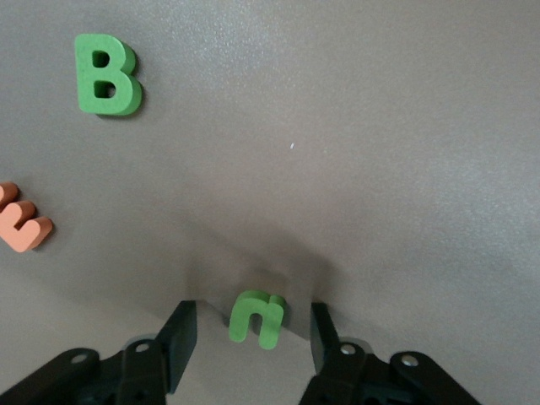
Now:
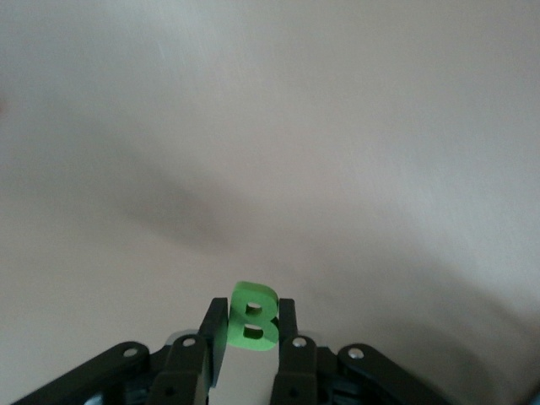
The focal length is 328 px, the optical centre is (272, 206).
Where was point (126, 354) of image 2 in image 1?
on the gripper
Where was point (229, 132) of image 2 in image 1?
[394, 256]
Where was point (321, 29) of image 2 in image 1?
out of view
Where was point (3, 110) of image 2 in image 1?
[61, 228]
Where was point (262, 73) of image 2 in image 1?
[456, 165]
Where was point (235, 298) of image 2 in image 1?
moved
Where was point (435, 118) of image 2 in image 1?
out of view
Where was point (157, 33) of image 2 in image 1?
[284, 110]
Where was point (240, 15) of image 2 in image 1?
[422, 74]
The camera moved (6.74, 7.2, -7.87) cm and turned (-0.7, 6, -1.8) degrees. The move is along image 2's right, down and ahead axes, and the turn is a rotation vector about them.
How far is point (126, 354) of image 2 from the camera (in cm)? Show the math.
Same point in image 1: it moves with the camera, so can't triangulate
Depth by eye ~ 10.8 cm
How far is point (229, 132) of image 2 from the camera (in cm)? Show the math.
Same point in image 1: (394, 256)
Lens distortion: small
Corrected for the turn = (394, 256) rotated by (0.7, -6, 1.8) degrees = (355, 254)
Parallax in x = 355 - 229 = 126 px
Pixels from centre = 355 - 272 = 83 px
Depth = (focal length * move right - pixels from centre * move ahead) / parallax = (328 * 6.74 - 83 * (-7.87)) / 126 = (2210.72 - (-653.21)) / 126 = 2863.93 / 126 = 22.7 cm
